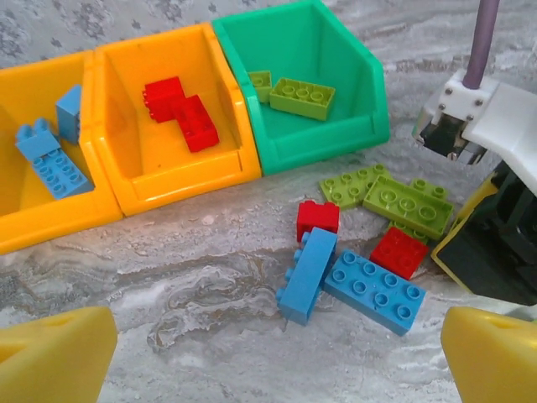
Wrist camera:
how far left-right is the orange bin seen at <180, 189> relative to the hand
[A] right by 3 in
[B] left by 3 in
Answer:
[B]
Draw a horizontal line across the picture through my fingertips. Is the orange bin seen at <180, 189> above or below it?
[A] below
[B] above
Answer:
[B]
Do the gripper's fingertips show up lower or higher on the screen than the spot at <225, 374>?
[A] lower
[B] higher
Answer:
[B]
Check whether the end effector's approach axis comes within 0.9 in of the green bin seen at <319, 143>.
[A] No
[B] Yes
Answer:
[A]
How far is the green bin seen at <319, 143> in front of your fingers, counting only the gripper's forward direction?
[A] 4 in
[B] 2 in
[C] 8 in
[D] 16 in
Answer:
[C]
